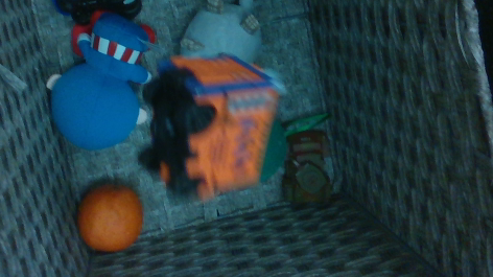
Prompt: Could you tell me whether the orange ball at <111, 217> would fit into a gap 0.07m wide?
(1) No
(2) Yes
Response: (2) Yes

